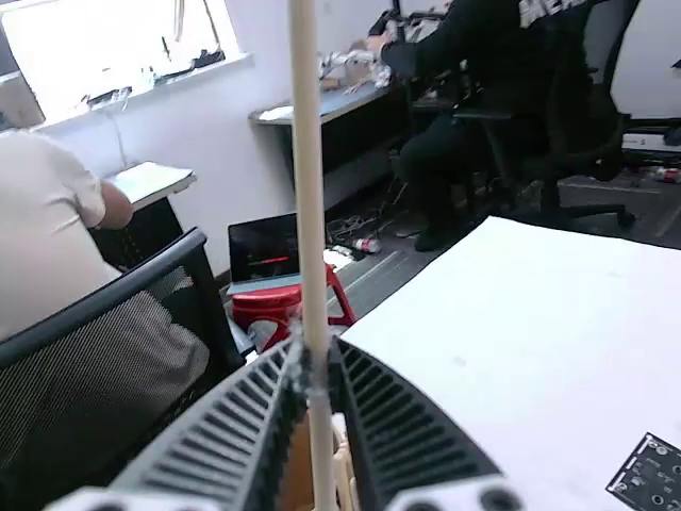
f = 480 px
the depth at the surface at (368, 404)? 100 millimetres
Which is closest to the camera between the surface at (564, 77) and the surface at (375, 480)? the surface at (375, 480)
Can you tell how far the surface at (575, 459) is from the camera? 429 millimetres
